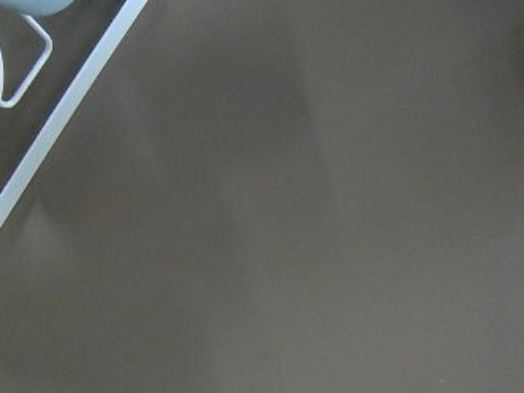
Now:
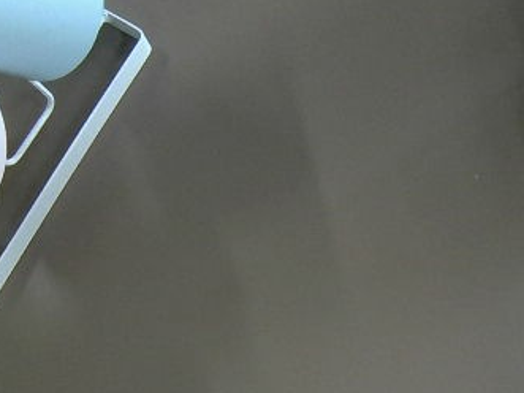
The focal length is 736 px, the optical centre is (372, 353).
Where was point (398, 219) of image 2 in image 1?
[394, 164]
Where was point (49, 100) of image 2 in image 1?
[47, 43]
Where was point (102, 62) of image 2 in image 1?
[101, 7]
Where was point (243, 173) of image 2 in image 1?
[240, 118]
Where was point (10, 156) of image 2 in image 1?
[7, 98]
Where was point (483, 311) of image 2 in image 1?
[478, 256]
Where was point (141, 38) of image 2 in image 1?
out of view
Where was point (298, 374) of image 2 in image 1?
[293, 317]
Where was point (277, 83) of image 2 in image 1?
[275, 29]
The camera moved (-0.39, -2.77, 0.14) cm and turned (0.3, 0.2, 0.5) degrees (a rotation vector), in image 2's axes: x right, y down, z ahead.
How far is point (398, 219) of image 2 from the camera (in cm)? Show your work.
Same point in image 1: (394, 164)
Lens distortion: small
With the camera's turn undone = (394, 164) rotated by (-0.3, -0.2, -0.5) degrees = (390, 168)
Disparity in y = 168 − 219 = -51 px
Pixels from centre = 168 − 353 = -185 px
Depth = (focal length × move down − pixels from centre × move ahead) ÷ disparity = (736 × (-2.77) − (-185) × 0.14) ÷ (-51) = (-2038.72 − (-25.9)) ÷ (-51) = -2012.82 ÷ (-51) = 39.5 cm
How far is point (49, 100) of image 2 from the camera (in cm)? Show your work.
Same point in image 1: (47, 43)
Lens distortion: small
With the camera's turn undone = (47, 43) rotated by (-0.3, -0.2, -0.5) degrees = (42, 50)
Disparity in y = 50 − 100 = -50 px
Pixels from centre = 50 − 353 = -303 px
Depth = (focal length × move down − pixels from centre × move ahead) ÷ disparity = (736 × (-2.77) − (-303) × 0.14) ÷ (-50) = (-2038.72 − (-42.42)) ÷ (-50) = -1996.3 ÷ (-50) = 39.9 cm
